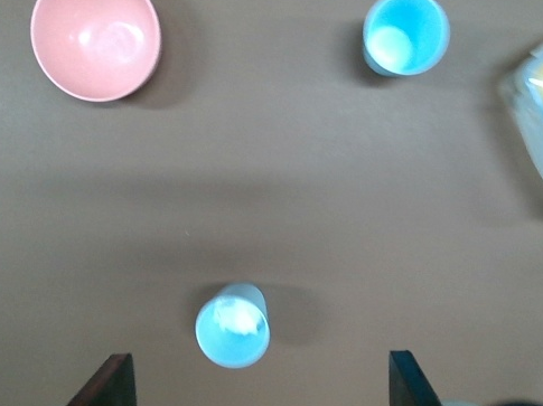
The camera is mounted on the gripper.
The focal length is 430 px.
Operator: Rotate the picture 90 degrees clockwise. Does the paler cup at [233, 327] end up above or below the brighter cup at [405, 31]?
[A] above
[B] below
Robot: [A]
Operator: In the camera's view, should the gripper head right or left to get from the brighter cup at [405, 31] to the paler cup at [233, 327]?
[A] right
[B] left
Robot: [B]
